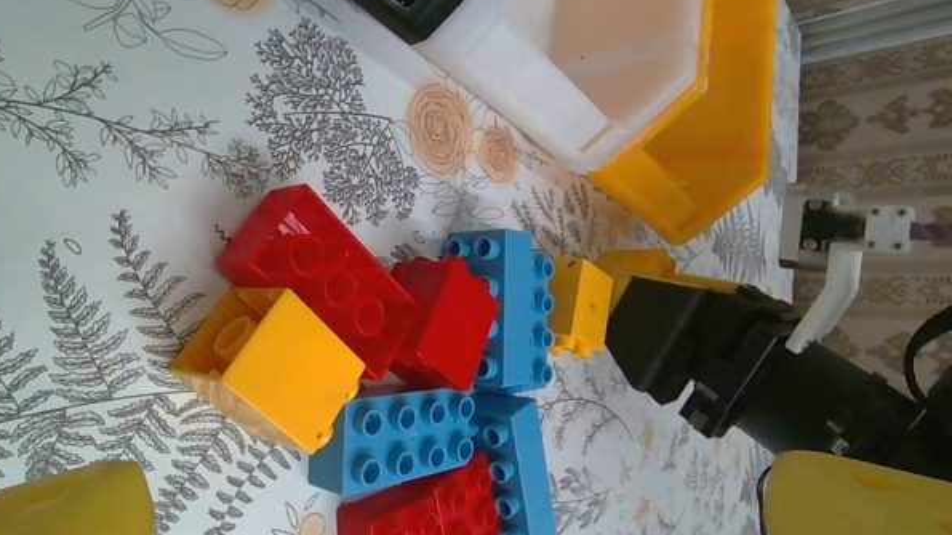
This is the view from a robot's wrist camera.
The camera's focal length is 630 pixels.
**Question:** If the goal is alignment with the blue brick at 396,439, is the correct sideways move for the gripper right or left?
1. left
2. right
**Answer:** 1

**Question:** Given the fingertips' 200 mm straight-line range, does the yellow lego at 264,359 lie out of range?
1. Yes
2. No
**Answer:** 2

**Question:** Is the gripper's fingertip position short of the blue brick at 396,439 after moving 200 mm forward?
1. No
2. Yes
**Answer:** 1

